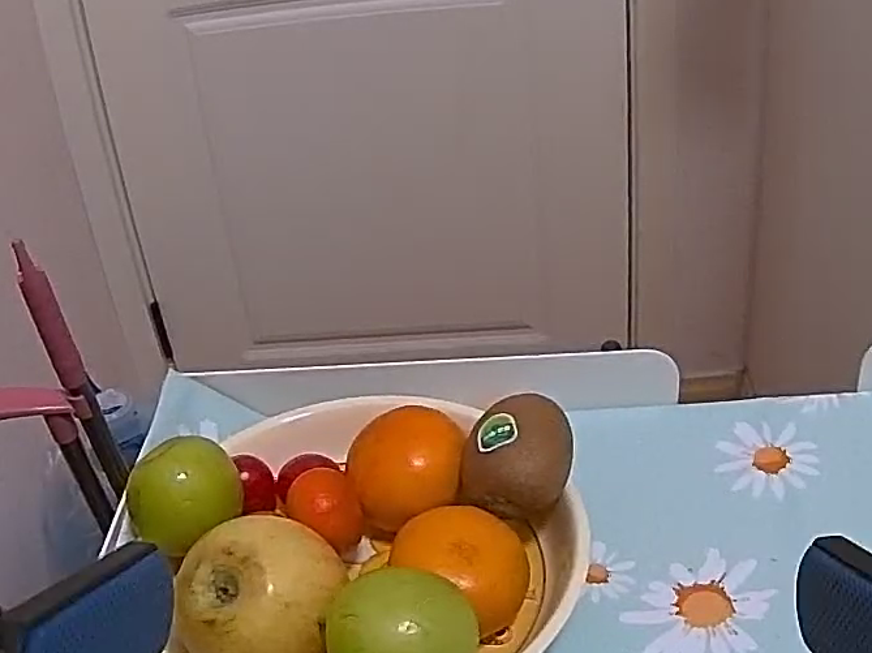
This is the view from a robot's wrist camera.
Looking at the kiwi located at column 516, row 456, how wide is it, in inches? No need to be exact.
2
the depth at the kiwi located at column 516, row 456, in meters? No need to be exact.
0.41
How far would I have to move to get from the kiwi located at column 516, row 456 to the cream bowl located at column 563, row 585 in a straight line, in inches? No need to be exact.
2
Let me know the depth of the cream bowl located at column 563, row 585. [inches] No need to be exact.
15
